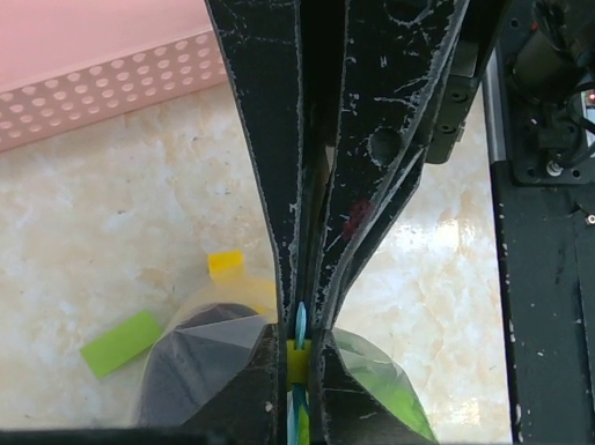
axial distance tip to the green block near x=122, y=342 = 11.2 cm
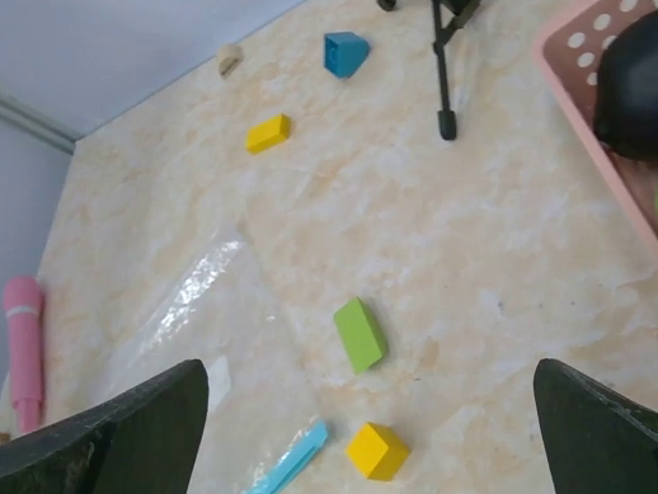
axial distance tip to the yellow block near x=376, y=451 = 6.2 cm
